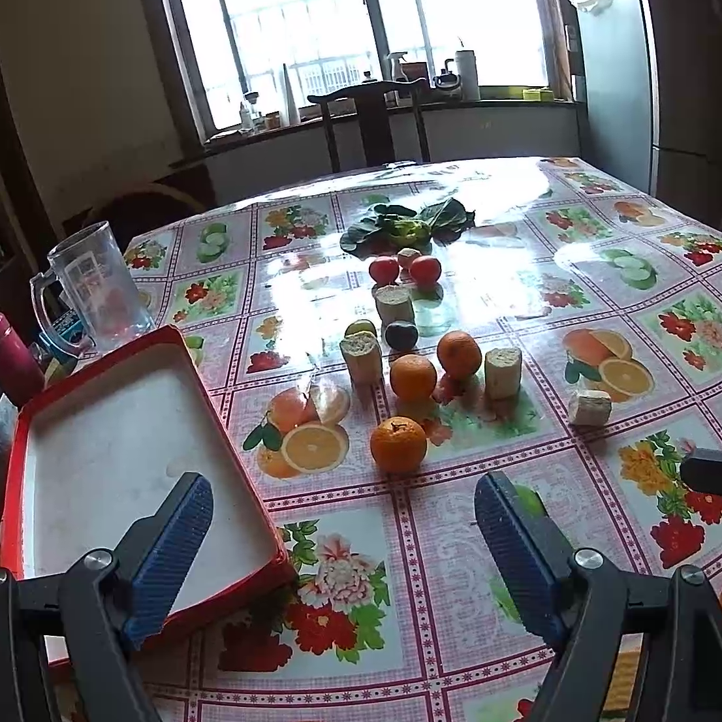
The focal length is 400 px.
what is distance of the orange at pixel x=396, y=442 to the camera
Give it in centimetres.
It's 23.1 cm away.
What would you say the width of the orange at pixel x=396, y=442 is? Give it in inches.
1.4 in or so.
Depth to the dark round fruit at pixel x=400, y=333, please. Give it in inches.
12.9 in from the camera.
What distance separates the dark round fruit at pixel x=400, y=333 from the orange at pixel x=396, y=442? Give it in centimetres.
12.1 cm or so.
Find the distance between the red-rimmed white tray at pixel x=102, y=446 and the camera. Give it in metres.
Estimated at 0.309 m.
